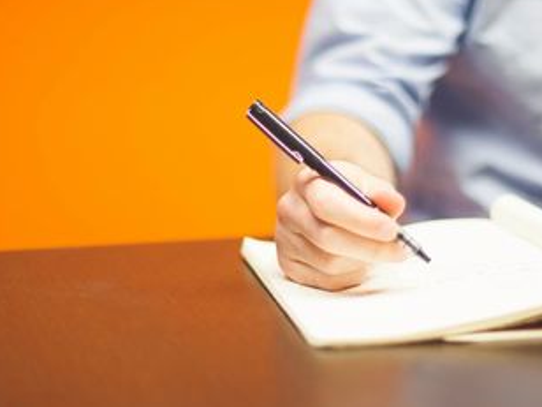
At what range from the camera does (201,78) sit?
79.8 inches

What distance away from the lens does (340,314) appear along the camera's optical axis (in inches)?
24.2

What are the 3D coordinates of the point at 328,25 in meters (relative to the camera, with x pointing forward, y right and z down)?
(1.13, 0.06, -0.20)

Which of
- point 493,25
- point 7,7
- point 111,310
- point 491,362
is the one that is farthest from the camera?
point 7,7

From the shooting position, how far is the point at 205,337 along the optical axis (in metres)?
0.60

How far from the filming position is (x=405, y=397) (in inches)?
19.6

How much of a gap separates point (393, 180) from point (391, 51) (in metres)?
0.19

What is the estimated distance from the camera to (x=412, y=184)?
1.23 metres

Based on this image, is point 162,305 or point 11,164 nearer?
point 162,305

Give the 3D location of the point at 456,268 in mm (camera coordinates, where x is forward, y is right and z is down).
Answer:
(692, 127, 45)

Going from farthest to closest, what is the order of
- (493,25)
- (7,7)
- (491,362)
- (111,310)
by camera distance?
1. (7,7)
2. (493,25)
3. (111,310)
4. (491,362)

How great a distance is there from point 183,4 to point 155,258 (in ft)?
4.13

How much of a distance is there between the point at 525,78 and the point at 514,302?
59 centimetres

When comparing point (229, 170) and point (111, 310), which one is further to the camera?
point (229, 170)

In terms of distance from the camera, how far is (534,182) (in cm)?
115

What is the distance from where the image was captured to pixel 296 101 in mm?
1059

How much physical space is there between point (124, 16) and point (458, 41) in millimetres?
936

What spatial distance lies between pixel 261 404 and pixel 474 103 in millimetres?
752

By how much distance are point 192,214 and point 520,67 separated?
41.9 inches

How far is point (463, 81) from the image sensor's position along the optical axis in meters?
1.17

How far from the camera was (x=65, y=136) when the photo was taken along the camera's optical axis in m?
1.96

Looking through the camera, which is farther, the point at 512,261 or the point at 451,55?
the point at 451,55

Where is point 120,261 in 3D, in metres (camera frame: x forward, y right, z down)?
(0.79, -0.12, 0.04)
